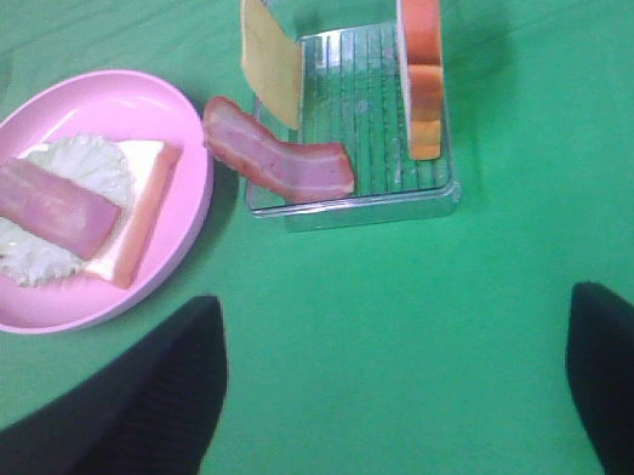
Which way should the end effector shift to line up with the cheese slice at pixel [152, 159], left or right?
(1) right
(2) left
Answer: (2)
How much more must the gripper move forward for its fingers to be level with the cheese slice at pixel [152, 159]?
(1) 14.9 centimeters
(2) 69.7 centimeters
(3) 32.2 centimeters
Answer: (3)
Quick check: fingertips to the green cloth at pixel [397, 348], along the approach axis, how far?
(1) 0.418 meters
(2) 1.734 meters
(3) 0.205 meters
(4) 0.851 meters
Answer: (3)
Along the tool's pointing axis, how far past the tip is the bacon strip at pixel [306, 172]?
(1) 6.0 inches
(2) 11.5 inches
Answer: (2)
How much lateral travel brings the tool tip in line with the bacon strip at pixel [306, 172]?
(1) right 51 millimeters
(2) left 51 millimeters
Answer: (2)
